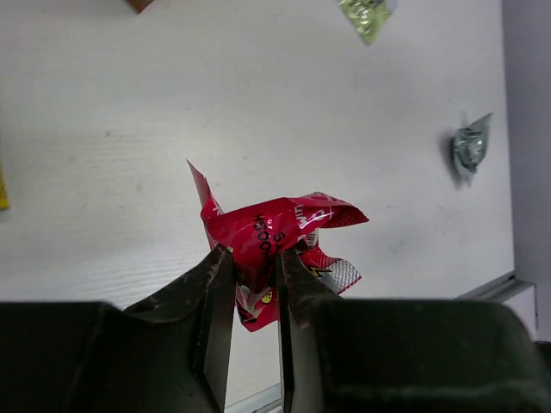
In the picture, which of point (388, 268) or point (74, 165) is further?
point (388, 268)

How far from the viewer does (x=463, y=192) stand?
0.52 meters

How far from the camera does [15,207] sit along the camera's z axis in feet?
0.71

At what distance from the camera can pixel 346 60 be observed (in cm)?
38.2

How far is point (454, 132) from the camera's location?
507 mm

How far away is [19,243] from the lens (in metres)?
0.22

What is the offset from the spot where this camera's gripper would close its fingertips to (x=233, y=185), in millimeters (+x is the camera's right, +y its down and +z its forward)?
(-26, -39, 155)

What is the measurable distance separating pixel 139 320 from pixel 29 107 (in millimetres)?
245

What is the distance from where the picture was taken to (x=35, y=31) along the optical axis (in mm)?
223

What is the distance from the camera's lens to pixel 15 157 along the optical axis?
0.22 m

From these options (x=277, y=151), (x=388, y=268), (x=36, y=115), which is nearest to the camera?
(x=36, y=115)

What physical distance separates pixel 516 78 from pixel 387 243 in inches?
18.50

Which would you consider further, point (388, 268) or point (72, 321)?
point (388, 268)

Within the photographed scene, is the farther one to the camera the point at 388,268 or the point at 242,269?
the point at 388,268

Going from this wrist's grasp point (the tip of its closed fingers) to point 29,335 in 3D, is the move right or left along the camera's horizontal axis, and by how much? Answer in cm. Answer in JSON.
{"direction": "left", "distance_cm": 1.8}

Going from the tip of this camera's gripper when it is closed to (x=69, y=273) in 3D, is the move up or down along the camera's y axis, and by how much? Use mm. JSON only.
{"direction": "down", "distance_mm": 28}

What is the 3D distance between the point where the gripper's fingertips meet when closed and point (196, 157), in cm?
15.9

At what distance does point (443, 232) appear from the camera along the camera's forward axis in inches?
19.28

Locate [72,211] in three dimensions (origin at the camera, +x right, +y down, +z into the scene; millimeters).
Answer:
(-138, 1, 236)

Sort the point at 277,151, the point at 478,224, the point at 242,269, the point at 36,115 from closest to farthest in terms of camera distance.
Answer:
the point at 242,269 → the point at 36,115 → the point at 277,151 → the point at 478,224

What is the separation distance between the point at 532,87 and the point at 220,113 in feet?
2.04

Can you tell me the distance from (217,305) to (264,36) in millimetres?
308

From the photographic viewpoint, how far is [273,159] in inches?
12.92

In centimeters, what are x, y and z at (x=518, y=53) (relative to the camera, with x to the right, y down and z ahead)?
(46.0, -28.8, 61.6)

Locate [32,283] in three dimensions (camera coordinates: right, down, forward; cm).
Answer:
(-15.8, 4.9, 22.3)

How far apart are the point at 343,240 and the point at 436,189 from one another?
7.70 inches

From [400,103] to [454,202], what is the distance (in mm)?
181
